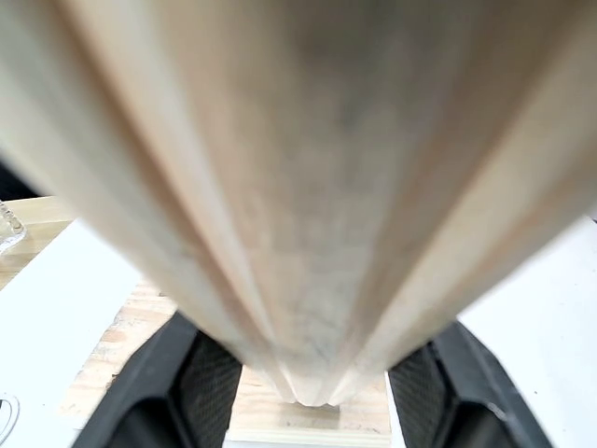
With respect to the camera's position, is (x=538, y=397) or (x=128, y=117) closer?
(x=128, y=117)

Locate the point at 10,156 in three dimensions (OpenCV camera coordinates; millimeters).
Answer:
(-45, -14, 43)

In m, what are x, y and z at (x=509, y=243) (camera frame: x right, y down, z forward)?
(0.035, 0.000, 0.049)

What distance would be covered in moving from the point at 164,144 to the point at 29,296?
391mm

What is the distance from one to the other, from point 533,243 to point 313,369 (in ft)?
0.183

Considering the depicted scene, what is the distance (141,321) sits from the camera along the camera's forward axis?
17.1 cm

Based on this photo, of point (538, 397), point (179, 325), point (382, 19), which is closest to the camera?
point (382, 19)

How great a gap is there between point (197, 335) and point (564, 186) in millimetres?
72

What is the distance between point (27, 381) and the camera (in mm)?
234

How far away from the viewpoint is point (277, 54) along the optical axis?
3.6cm

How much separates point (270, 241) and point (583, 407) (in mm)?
255

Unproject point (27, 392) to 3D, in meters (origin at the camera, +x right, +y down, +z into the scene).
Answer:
(-0.230, 0.121, 0.227)

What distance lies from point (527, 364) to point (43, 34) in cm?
28.4

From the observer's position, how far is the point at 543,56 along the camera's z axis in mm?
37

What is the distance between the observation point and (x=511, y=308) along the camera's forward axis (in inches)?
9.50

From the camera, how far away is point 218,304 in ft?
0.201

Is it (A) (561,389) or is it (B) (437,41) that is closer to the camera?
(B) (437,41)

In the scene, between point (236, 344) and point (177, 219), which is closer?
point (177, 219)

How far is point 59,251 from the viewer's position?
1.171ft

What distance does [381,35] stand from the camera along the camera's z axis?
36 mm

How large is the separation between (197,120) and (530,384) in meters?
0.260

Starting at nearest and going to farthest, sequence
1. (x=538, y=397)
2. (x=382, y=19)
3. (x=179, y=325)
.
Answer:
(x=382, y=19) → (x=179, y=325) → (x=538, y=397)

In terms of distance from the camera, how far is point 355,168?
0.042 m
